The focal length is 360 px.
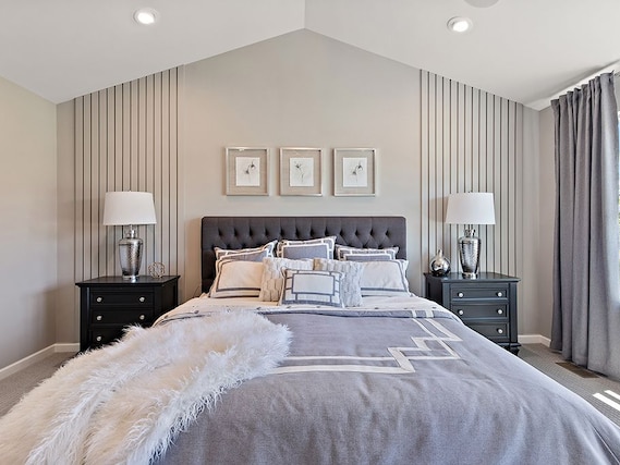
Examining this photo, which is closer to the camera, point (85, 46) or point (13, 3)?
point (13, 3)

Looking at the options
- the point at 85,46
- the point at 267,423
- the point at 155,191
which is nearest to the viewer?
the point at 267,423

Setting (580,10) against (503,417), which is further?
(580,10)

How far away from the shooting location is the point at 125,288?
309 cm

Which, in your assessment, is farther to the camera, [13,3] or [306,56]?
[306,56]

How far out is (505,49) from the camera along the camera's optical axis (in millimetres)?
3023

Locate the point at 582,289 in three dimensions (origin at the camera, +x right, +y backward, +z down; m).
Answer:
(2.23, -3.02, 0.46)

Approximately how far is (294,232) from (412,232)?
120 cm

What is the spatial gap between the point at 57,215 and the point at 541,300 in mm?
4934

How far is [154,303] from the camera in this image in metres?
3.11

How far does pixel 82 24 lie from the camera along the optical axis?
2.65 metres

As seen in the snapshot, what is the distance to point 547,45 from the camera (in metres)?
2.85

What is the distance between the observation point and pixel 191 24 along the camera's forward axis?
3002mm

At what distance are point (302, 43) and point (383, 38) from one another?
81 cm

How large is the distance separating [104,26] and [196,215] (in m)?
1.69

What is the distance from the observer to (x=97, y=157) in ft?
11.7

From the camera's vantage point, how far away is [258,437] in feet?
3.61

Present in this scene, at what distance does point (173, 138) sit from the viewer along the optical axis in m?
3.60

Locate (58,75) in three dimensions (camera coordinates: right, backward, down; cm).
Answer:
(-218, -313, -136)

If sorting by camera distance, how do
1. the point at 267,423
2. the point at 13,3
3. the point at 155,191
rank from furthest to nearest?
the point at 155,191 → the point at 13,3 → the point at 267,423

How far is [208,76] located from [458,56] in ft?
7.75

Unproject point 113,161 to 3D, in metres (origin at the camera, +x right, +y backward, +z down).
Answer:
(-1.94, -3.58, -0.70)

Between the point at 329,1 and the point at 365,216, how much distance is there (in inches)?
75.9
